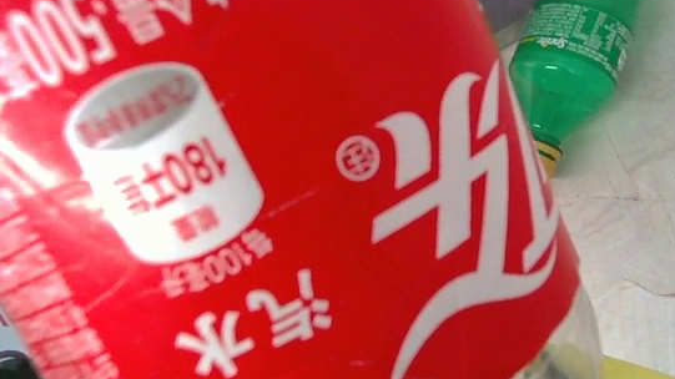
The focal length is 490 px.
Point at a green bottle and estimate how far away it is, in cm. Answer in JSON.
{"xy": [569, 59], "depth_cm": 26.1}
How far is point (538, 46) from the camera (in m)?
0.269
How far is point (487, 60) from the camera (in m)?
0.070
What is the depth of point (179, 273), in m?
0.053
